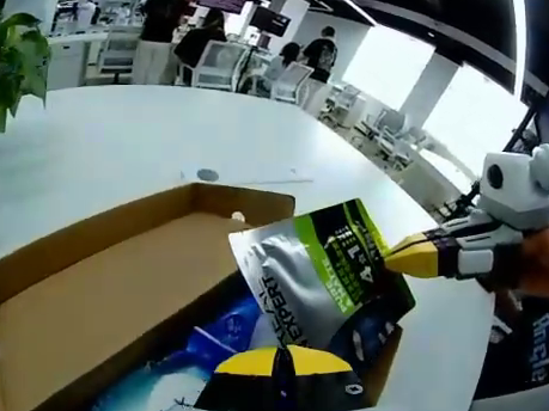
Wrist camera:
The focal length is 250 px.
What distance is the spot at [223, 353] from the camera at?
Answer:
16.4 cm
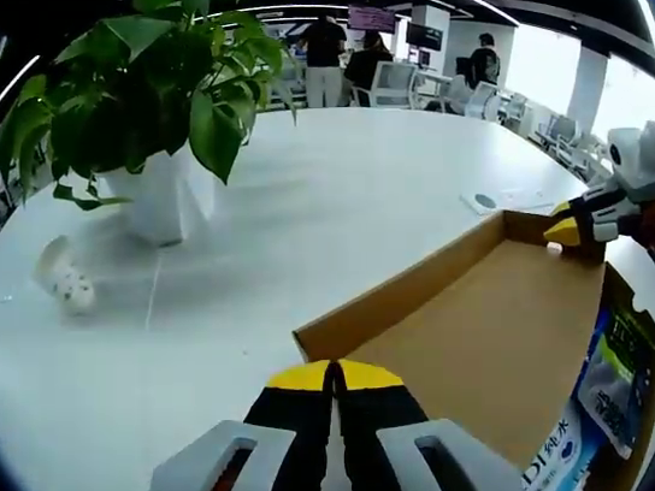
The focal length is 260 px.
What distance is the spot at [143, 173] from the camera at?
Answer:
20.1 cm
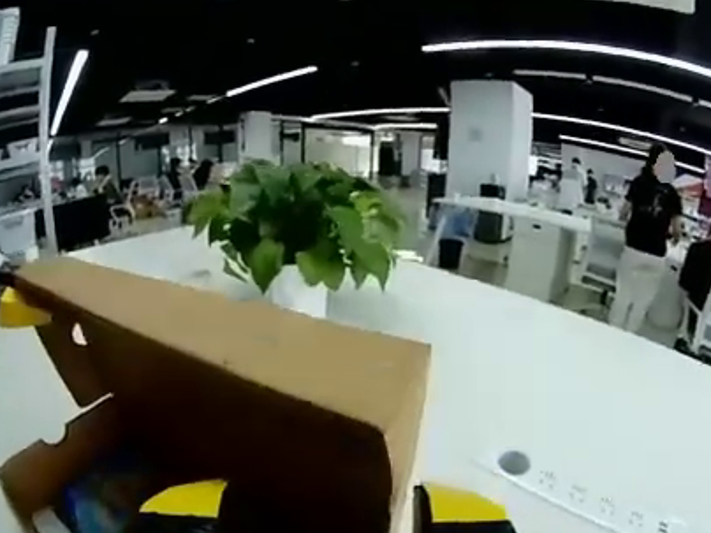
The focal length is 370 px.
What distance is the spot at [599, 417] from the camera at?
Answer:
42.7 cm
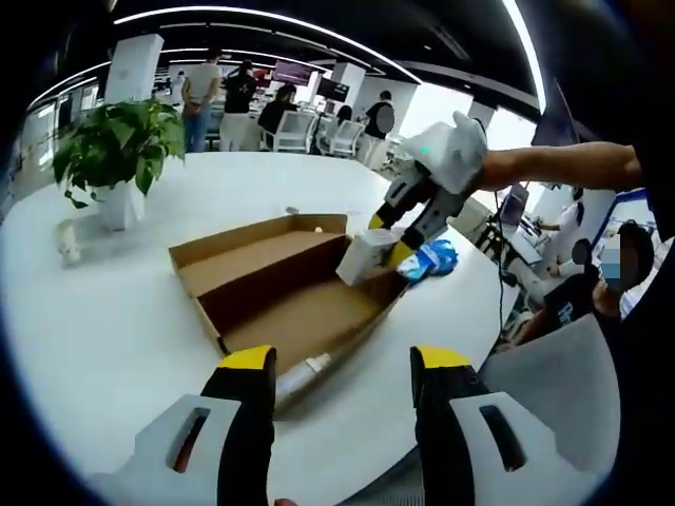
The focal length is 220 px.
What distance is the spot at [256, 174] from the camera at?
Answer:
74.2 cm
